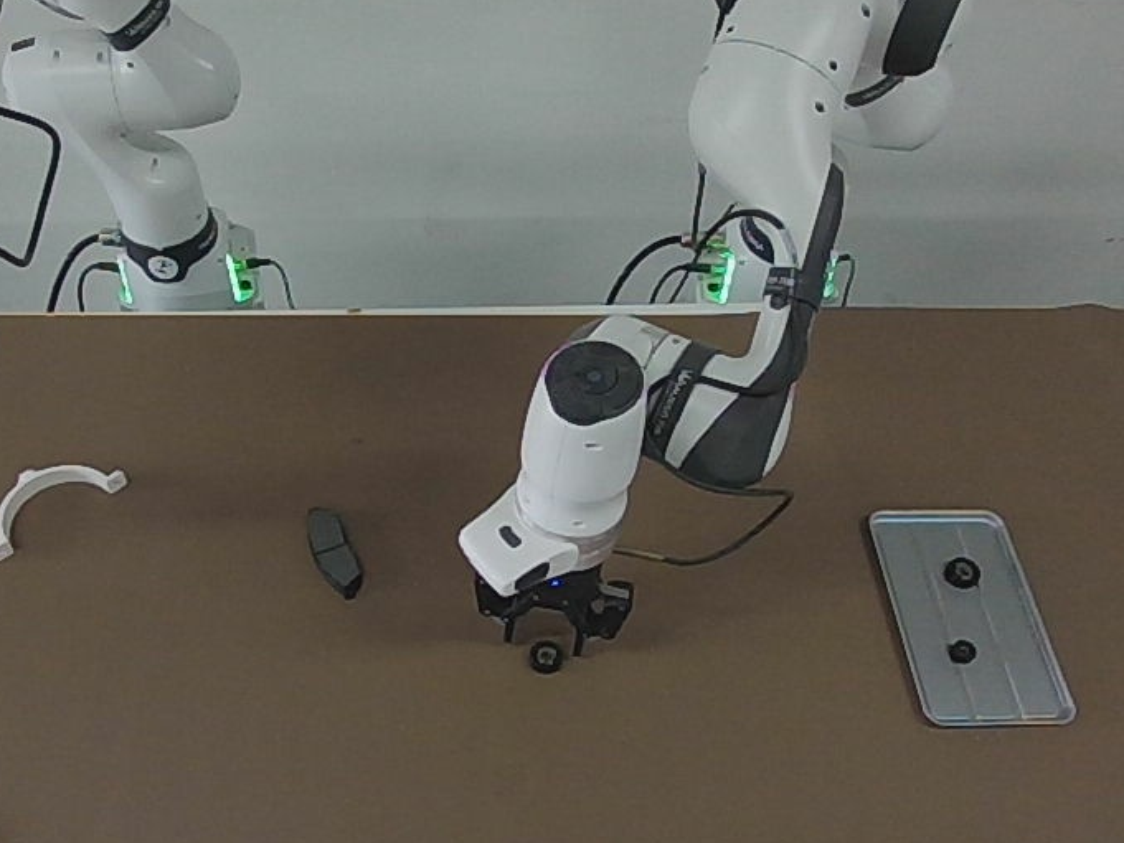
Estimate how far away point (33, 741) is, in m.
0.91
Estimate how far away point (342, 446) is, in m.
1.12
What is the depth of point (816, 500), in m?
1.08
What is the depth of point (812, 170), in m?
0.74
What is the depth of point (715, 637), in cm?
98.7
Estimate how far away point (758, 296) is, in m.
1.36
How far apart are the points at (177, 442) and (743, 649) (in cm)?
64.0
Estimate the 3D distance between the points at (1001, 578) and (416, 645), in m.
0.59
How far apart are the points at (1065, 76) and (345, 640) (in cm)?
160.4
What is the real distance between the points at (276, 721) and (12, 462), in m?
0.44
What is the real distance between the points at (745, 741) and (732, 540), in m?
0.22
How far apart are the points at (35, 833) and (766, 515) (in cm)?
76.1
